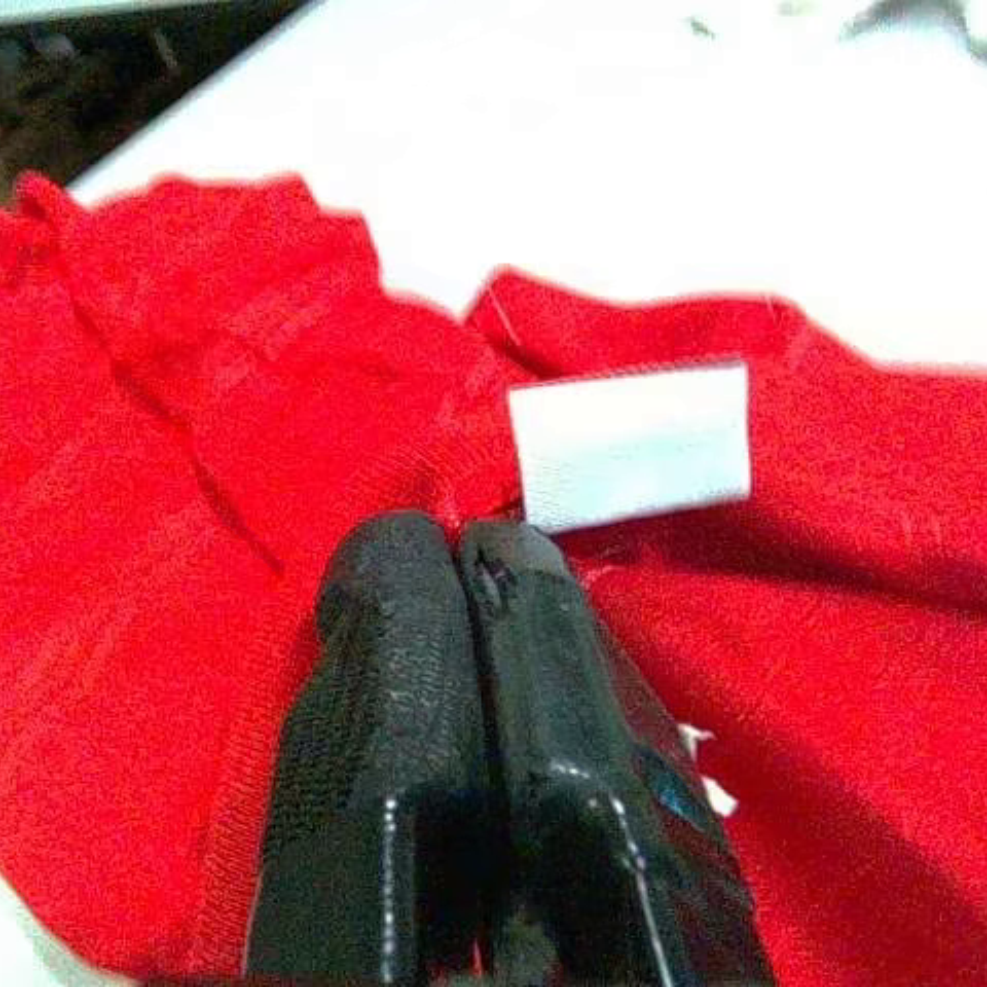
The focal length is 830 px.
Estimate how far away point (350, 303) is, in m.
0.24
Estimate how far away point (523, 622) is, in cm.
6.8
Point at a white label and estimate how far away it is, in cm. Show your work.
Position in the image: (630, 443)
Endpoints: (517, 462), (750, 433)
Span in pixels = sqrt((750 - 517)^2 + (462 - 433)^2) = 235 px
Real span: about 2.9 cm
Depth = focal length * real span / span in pixels = 830 * 2.9 / 235 = 10.2 cm
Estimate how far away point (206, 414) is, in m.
0.23
